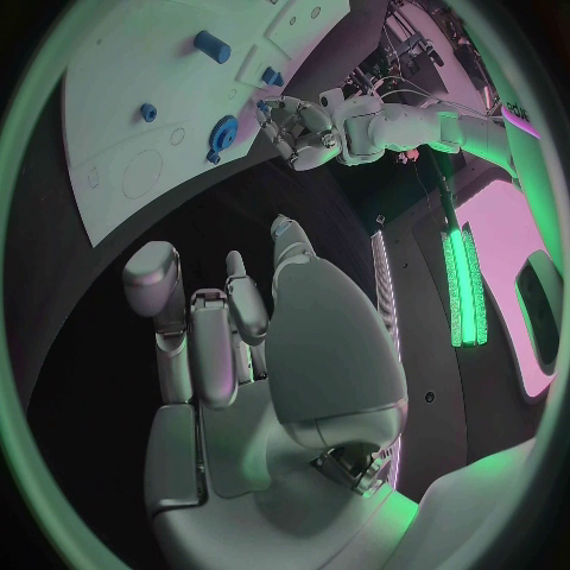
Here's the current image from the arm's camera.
The picture puts the spot at pixel (198, 145) at a depth of 0.21 metres.
The distance from the camera to the spot at pixel (157, 221) is 0.26 metres.
Along the camera's viewing axis, the spot at pixel (227, 169) is 0.39 metres out.
From the lens, the spot at pixel (160, 135) is about 0.13 metres away.
The segment joining the spot at pixel (227, 169) and the spot at pixel (165, 206) has a length of 0.20 metres.
The spot at pixel (385, 217) has a depth from the camera of 2.72 metres.
From the viewpoint of this photo, the spot at pixel (165, 206) is 0.26 metres away.
The distance between the lens and the spot at pixel (371, 271) is 2.46 metres.
